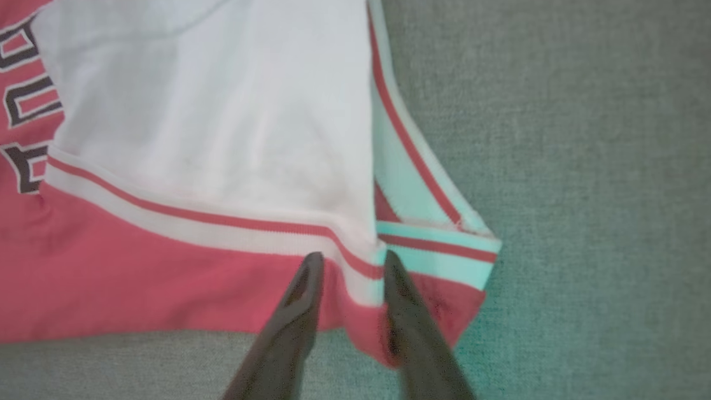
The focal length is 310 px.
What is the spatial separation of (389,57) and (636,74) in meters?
0.081

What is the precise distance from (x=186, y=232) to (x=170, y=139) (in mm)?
37

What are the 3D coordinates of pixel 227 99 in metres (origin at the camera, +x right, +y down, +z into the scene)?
(-0.048, -0.037, 0.120)

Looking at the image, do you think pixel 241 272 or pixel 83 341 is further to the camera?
pixel 83 341

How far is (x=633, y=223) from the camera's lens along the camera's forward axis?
10.2 cm

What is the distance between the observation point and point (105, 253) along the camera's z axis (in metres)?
0.123

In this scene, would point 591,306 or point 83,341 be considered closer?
point 591,306

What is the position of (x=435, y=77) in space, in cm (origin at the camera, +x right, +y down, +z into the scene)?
(2.8, -4.2, 11.5)

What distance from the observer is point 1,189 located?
0.446 feet

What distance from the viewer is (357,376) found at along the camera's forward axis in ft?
0.379

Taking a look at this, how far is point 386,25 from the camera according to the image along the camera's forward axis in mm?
119

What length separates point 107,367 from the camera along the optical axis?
136 millimetres

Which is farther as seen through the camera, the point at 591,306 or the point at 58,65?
the point at 58,65

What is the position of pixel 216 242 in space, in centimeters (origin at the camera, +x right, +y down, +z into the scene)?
(-5.2, 1.6, 11.5)

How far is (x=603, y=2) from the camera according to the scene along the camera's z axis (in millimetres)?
110

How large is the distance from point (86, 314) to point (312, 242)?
0.108 m

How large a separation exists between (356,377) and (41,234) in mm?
149

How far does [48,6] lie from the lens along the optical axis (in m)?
0.135

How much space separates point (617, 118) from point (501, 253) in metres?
0.057

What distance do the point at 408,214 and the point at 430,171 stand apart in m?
0.017

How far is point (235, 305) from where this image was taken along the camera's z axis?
11.6cm
